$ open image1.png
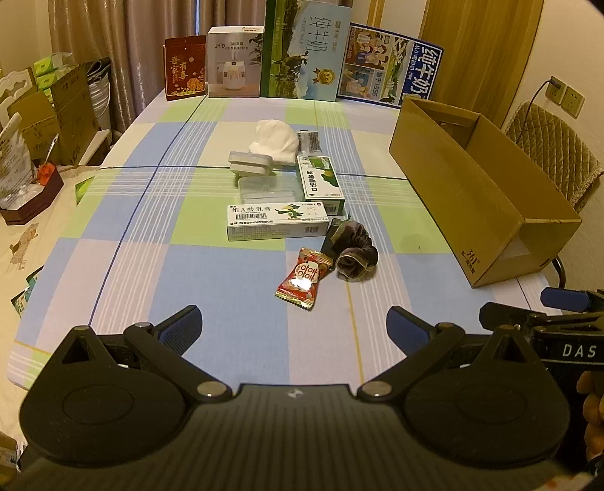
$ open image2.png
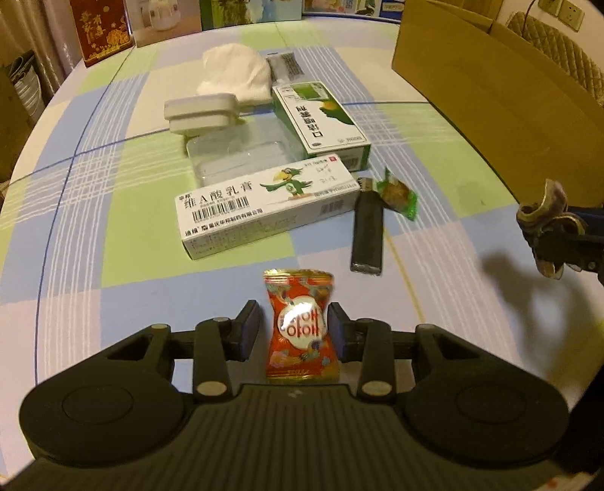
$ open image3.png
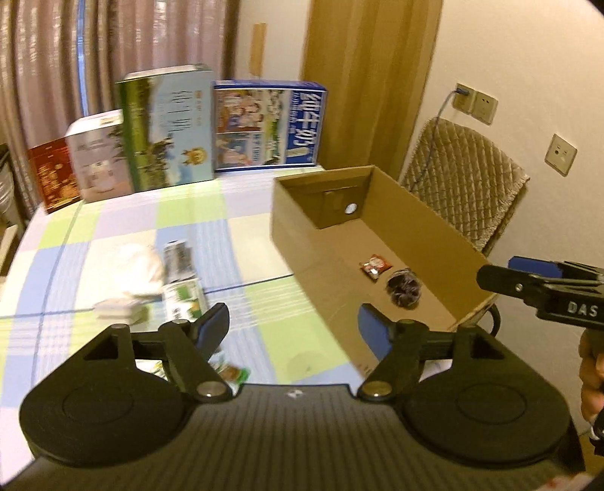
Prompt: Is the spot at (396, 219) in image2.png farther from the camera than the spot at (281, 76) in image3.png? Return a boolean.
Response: False

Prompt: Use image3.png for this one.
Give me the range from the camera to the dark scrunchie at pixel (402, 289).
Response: 419mm.

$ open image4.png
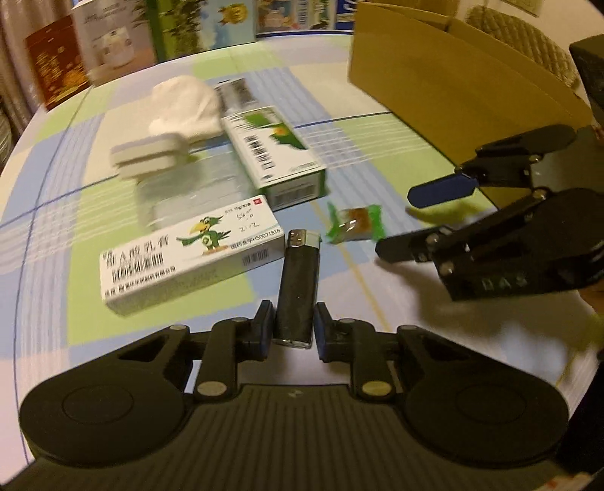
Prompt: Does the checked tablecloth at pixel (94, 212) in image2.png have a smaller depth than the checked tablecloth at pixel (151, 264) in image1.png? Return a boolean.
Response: True

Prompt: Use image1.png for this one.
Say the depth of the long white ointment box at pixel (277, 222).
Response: 339mm.

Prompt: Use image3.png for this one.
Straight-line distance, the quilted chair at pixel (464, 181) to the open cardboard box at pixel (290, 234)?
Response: 644mm.

